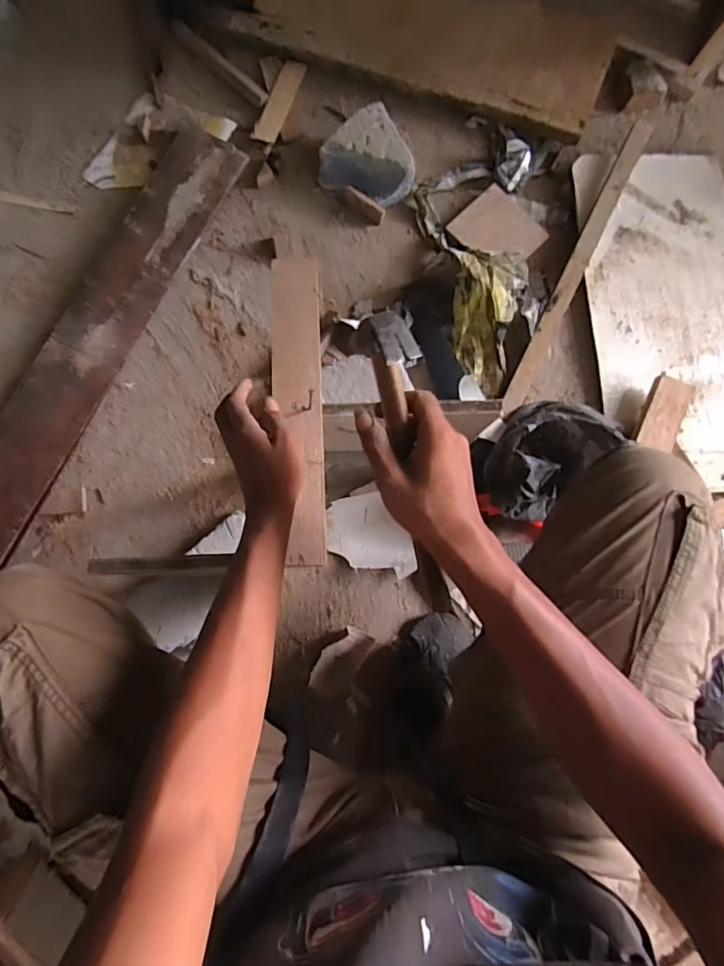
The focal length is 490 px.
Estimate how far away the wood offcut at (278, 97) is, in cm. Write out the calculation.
Opposite edges: (298, 62), (262, 142)
Real span ≈ 15.0 cm
Apparent span = √((298 - 262)² + (142 - 62)²) = 88 px
Depth = focal length · real span / apparent span = 490 · 15.0 / 88 = 83.5 cm
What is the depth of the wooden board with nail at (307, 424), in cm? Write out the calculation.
Opposite edges: (293, 255), (301, 566)
Real span ≈ 32.9 cm
Apparent span = √((301 - 293)² + (566 - 255)²) = 311 px
Depth = focal length · real span / apparent span = 490 · 32.9 / 311 = 51.8 cm
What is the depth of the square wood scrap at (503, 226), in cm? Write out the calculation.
Opposite edges: (471, 201), (527, 259)
Real span ≈ 12.9 cm
Apparent span = √((527 - 471)² + (259 - 201)²) = 81 px
Depth = focal length · real span / apparent span = 490 · 12.9 / 81 = 78.0 cm
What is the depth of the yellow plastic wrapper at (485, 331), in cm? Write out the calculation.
Opposite edges: (486, 253), (492, 398)
Real span ≈ 21.8 cm
Apparent span = √((492 - 486)² + (398 - 253)²) = 145 px
Depth = focal length · real span / apparent span = 490 · 21.8 / 145 = 73.7 cm
